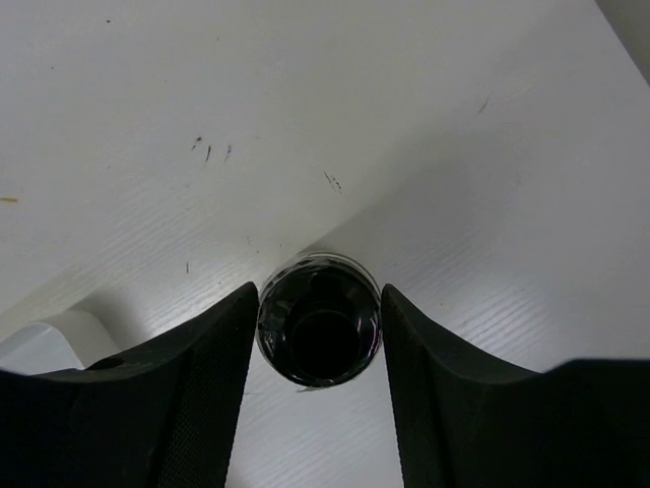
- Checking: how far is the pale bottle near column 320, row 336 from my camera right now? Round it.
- 16 cm
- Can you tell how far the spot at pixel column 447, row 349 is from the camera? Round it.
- 9 cm
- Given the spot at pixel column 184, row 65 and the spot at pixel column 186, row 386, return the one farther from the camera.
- The spot at pixel column 184, row 65
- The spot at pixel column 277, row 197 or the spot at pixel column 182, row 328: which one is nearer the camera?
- The spot at pixel column 182, row 328
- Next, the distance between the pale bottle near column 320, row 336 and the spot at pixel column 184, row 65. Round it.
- 22 cm
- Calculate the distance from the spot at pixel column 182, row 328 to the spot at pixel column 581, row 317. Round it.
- 29 cm
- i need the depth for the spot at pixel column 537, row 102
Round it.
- 29 cm
